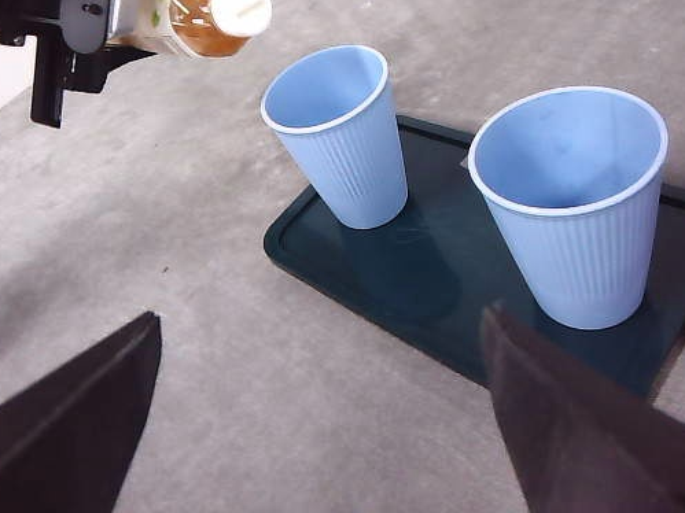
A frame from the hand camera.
To bring the fingertips to the bottle at pixel 192,6, the gripper must move 2.4 in left, 1.7 in up and 8.0 in forward.
